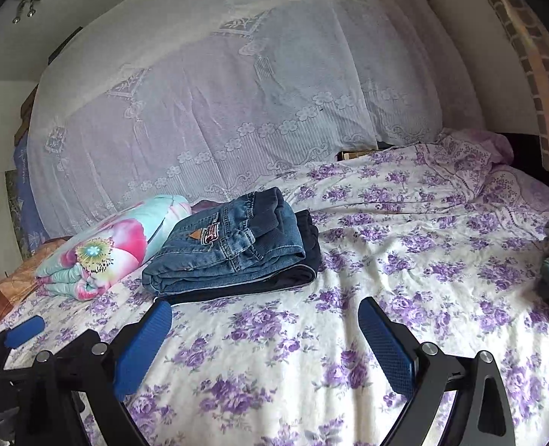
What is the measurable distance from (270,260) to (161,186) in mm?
574

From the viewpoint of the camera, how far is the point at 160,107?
24.73 inches

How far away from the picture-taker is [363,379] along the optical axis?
0.14 metres

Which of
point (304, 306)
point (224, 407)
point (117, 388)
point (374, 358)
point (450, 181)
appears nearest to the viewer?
point (117, 388)

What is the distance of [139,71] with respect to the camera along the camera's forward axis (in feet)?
1.94

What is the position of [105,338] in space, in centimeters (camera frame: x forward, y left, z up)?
(24.1, 24.5, -16.5)

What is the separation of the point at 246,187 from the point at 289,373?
0.56 m

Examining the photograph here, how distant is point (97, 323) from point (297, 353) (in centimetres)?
32.6

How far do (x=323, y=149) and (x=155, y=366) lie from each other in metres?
0.58

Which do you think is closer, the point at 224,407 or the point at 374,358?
the point at 224,407

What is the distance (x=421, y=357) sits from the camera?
0.200 feet

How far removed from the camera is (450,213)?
0.36m

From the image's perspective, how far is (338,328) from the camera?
209 mm

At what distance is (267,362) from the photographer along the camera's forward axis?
0.596 ft

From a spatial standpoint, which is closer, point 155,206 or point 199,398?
point 199,398

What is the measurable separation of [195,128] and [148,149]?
18.0cm

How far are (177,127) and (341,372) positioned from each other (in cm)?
74.1

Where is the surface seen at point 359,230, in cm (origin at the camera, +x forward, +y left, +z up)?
(38.3, -14.6, -1.3)

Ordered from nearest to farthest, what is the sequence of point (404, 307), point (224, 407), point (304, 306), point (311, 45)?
point (224, 407)
point (404, 307)
point (304, 306)
point (311, 45)

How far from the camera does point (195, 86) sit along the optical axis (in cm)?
60.5

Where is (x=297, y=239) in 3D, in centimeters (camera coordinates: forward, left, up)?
(31.3, -3.1, -2.2)

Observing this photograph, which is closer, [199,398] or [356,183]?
[199,398]

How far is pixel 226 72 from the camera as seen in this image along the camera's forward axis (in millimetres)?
578
